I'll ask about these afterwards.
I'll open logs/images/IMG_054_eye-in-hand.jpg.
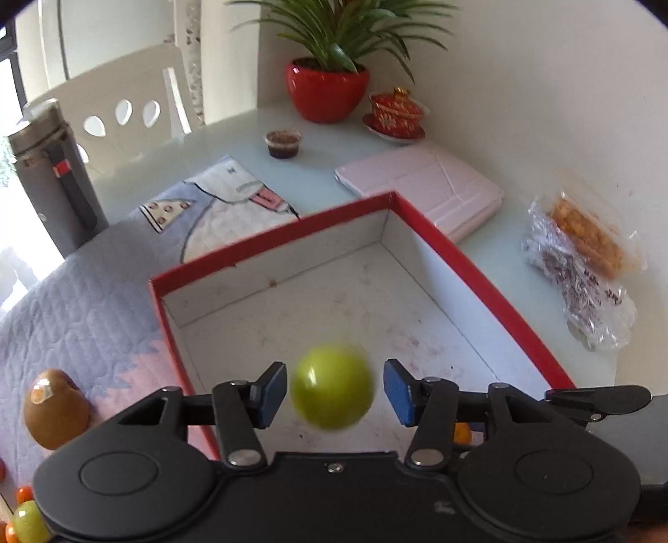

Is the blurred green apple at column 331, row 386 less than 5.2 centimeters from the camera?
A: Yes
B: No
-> B
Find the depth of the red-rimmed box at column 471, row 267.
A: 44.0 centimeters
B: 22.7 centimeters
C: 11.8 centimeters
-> B
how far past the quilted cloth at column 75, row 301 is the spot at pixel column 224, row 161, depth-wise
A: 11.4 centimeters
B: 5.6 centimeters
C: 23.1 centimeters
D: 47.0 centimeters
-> A
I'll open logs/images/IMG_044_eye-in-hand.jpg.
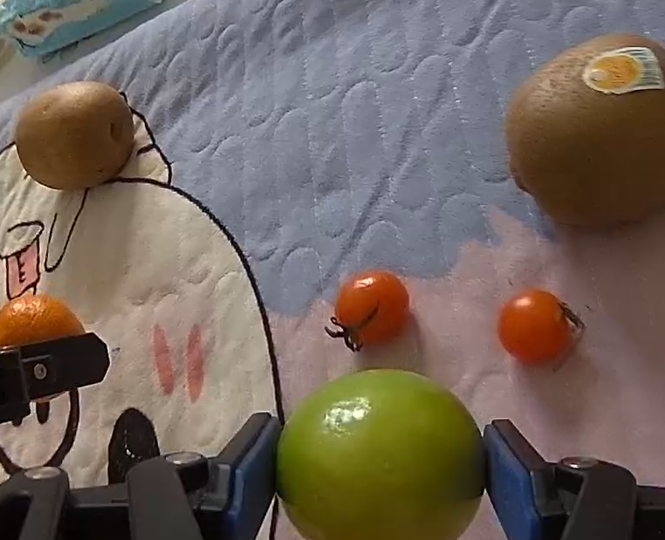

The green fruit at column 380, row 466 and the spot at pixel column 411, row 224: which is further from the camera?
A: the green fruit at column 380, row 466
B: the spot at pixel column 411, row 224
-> B
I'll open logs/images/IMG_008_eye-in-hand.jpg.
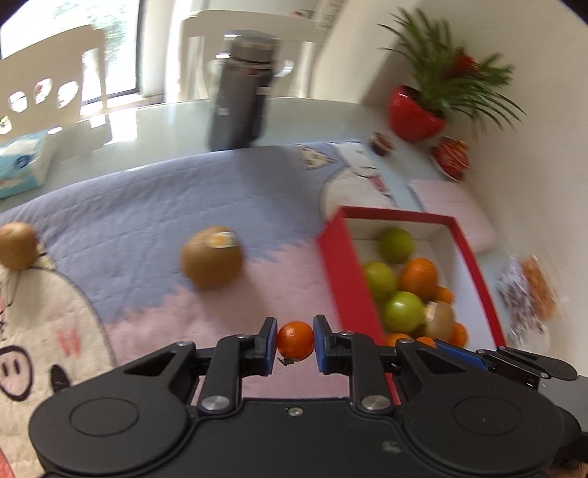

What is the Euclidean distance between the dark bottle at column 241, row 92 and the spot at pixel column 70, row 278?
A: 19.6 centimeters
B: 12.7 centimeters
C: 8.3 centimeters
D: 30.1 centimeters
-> D
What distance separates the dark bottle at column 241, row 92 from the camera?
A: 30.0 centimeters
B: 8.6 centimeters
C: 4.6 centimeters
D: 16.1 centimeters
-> A
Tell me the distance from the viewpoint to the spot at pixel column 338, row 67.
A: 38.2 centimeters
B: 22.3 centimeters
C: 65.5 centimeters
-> C
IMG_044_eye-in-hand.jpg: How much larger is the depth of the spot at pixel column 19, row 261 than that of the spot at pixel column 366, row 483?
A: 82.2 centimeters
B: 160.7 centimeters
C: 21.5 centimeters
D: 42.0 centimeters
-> C
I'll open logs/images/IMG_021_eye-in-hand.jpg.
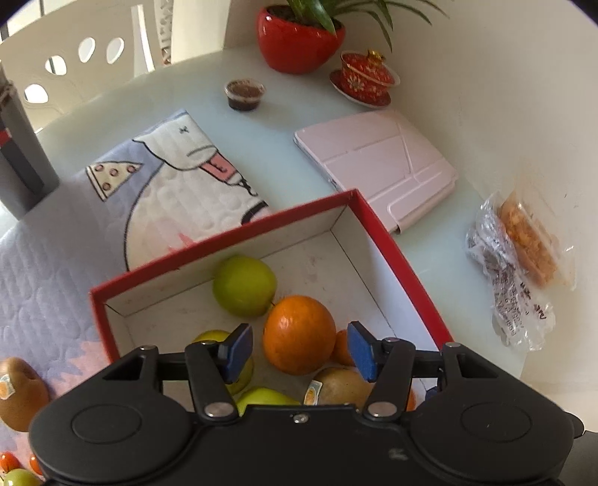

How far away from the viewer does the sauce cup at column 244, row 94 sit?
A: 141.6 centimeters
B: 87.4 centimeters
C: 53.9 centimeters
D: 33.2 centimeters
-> D
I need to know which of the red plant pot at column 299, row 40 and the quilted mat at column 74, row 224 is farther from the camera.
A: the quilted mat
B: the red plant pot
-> B
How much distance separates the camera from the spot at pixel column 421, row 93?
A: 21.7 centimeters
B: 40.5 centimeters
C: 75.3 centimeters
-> B
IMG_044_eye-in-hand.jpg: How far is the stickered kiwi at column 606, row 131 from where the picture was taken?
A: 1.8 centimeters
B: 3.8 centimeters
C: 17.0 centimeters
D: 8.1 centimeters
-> C
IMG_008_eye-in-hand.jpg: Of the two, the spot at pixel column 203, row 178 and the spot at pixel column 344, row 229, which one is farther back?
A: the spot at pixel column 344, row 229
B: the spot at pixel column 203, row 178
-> B
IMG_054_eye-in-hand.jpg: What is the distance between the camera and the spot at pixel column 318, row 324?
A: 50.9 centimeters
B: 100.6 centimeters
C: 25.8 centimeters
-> C
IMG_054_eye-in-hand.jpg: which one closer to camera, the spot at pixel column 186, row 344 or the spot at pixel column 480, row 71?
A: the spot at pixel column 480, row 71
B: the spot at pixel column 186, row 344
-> B
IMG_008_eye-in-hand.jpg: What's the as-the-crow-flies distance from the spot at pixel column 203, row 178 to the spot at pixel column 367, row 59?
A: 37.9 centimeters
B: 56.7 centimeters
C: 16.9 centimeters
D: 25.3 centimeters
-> B
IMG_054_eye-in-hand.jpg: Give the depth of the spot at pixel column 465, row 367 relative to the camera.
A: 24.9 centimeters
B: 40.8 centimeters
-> A
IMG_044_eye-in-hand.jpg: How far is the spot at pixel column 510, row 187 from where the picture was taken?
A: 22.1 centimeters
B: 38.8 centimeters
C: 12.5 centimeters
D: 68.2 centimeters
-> A
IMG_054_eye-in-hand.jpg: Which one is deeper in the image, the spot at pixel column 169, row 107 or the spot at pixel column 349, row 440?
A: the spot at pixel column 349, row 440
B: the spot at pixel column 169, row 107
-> B
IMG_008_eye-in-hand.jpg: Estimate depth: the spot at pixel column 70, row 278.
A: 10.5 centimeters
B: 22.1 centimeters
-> B
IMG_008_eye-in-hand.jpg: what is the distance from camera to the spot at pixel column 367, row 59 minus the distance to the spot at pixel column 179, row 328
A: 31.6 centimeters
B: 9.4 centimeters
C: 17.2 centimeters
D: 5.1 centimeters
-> A
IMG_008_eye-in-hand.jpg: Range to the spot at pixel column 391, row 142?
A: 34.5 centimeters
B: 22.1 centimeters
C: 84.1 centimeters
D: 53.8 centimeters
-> D
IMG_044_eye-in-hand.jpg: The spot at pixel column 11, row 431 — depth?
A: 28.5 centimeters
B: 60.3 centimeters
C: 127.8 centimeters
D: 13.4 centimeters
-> A
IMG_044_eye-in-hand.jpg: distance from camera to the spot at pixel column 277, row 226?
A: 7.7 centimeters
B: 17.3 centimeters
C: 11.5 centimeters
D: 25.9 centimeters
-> D
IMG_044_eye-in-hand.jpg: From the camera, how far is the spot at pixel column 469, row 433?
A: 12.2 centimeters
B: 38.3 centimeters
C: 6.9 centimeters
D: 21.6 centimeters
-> A
